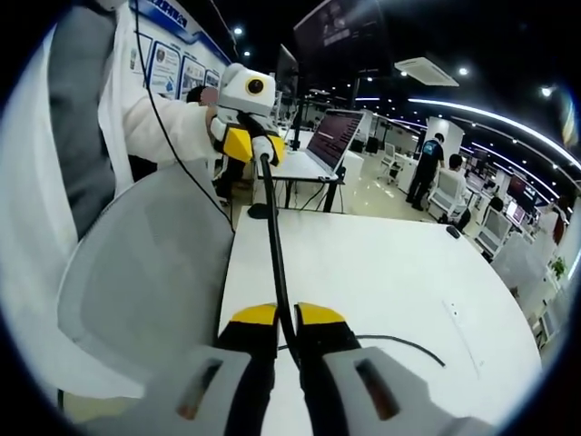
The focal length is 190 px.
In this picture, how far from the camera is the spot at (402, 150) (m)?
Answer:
4.730 m
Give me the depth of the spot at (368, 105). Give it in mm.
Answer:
4783 mm
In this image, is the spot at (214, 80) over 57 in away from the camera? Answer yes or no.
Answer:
yes
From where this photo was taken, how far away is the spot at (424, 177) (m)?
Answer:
2.790 m
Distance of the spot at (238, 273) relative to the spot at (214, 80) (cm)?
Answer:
392.2 cm
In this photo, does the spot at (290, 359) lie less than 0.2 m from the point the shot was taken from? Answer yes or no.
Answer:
no
